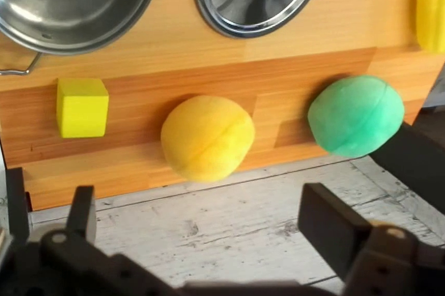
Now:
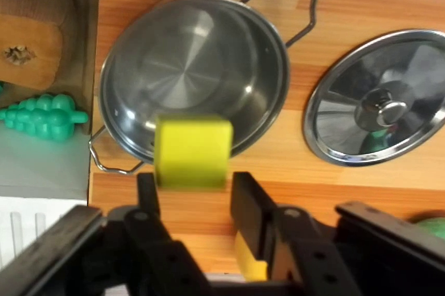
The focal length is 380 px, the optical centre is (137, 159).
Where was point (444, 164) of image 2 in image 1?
[334, 22]
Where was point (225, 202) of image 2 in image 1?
[143, 102]
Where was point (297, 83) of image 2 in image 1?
out of view
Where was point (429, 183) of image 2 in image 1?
[326, 45]
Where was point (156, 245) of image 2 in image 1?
on the gripper
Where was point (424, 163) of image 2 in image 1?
[316, 24]
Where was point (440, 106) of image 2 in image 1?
out of view
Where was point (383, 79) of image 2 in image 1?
out of view
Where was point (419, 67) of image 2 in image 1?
out of view
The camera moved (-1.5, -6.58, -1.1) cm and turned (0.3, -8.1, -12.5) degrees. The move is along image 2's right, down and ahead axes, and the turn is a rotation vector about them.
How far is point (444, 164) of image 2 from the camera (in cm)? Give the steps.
Same point in image 1: (334, 22)
Lens distortion: small
Without the rotation = (334, 22) rotated by (-0.3, 8.1, 12.5) degrees = (436, 68)
Disparity in y = 68 - 164 = -96 px
Pixels from centre = 68 - 159 = -91 px
Depth = (focal length * move down - pixels from centre * move ahead) / disparity = (380 * (-6.58) - (-91) * (-1.1)) / (-96) = (-2500.4 - 100.1) / (-96) = -2600.5 / (-96) = 27.1 cm
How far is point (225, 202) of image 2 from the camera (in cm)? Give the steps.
Same point in image 1: (143, 102)
Lens distortion: small
Without the rotation = (143, 102) rotated by (-0.3, 8.1, 12.5) degrees = (209, 112)
Disparity in y = 112 - 202 = -90 px
Pixels from centre = 112 - 159 = -47 px
Depth = (focal length * move down - pixels from centre * move ahead) / disparity = (380 * (-6.58) - (-47) * (-1.1)) / (-90) = (-2500.4 - 51.7) / (-90) = -2552.1 / (-90) = 28.4 cm
